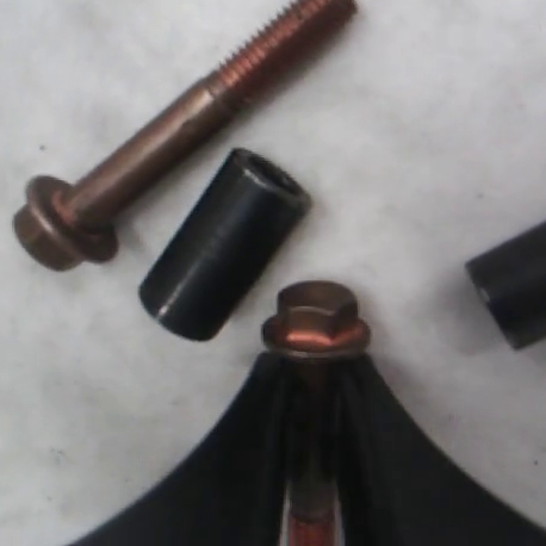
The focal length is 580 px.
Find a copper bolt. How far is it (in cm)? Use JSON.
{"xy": [66, 223], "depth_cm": 10.8}
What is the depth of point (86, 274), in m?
0.124
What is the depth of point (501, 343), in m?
0.116
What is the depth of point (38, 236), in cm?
10.7
